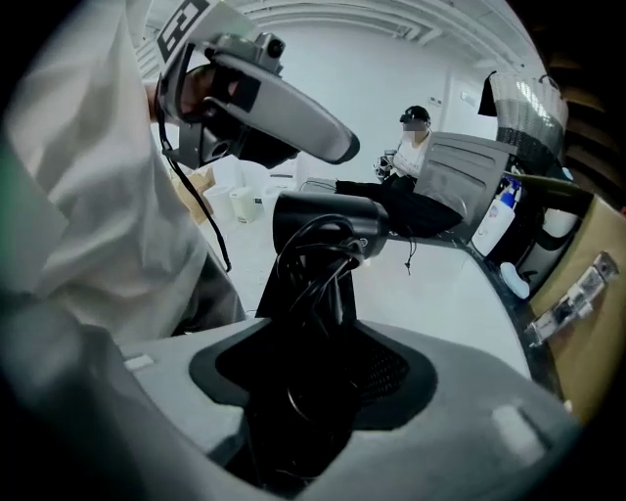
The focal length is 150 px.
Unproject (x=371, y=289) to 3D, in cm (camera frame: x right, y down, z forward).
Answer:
(9.1, 6.2, 20.7)

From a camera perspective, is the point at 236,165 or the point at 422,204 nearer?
the point at 422,204

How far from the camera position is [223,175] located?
1809 mm

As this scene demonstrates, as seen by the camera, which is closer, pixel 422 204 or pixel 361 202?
pixel 361 202

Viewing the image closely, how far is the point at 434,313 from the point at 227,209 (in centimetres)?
222.5

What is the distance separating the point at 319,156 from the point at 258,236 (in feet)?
5.538

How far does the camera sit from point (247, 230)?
1.739 metres

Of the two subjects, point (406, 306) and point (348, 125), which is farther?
point (348, 125)

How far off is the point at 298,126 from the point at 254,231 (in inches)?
70.32

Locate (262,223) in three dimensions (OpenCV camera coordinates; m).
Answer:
(-0.609, -0.309, 1.830)

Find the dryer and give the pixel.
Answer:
(321,231)

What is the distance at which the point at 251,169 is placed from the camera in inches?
70.87

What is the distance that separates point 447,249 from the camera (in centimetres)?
24.1

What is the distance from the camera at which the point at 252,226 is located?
179.9 cm

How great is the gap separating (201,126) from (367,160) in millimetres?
2166

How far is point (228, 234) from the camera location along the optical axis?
169.4cm

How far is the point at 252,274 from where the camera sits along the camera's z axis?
1.269m

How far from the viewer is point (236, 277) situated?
49.26 inches
